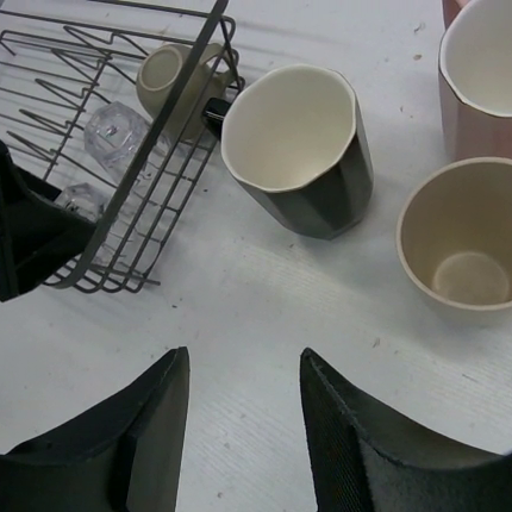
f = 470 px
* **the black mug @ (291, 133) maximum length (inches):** 4.4
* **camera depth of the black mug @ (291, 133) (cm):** 29.0
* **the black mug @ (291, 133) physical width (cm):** 7.4
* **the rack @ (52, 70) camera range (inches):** 21.4
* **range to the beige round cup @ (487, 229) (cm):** 28.2
